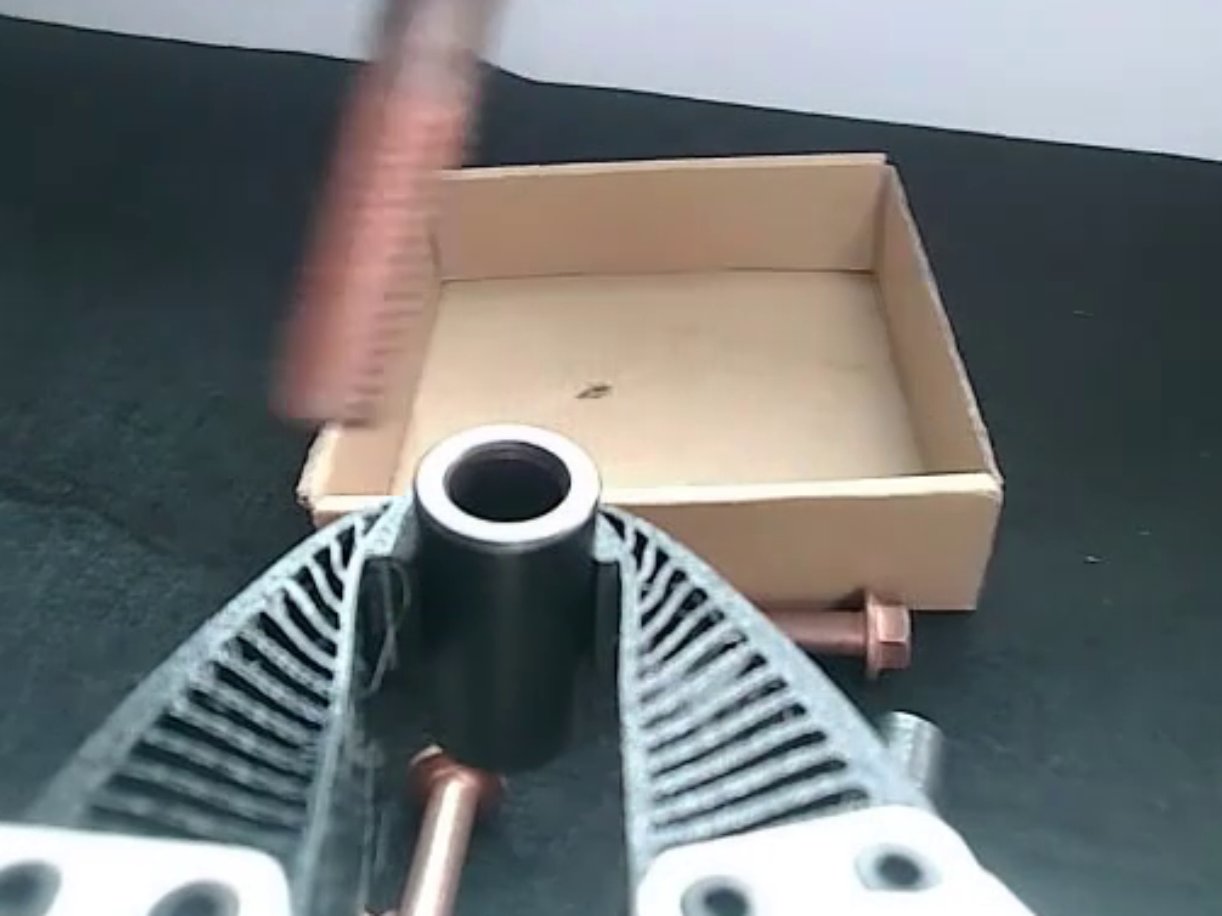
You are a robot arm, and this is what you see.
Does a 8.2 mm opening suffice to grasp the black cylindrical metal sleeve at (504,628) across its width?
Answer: no
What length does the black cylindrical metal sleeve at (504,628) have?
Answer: 42 mm
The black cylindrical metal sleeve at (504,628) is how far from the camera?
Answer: 117 mm
